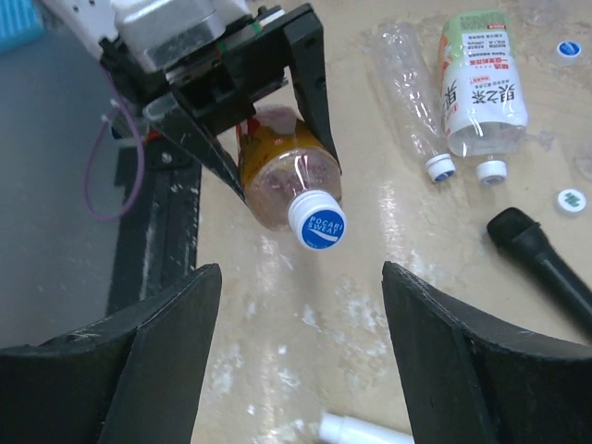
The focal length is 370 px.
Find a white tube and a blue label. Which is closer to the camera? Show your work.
White tube: at (338, 429), depth ≈ 34.6 cm
Blue label: at (324, 228), depth ≈ 20.1 cm
Depths: 20.1 < 34.6
Answer: blue label
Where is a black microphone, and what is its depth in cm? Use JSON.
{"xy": [514, 233], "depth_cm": 37.3}
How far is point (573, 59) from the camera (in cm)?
48.1
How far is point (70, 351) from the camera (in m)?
0.061
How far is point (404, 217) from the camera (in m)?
0.443
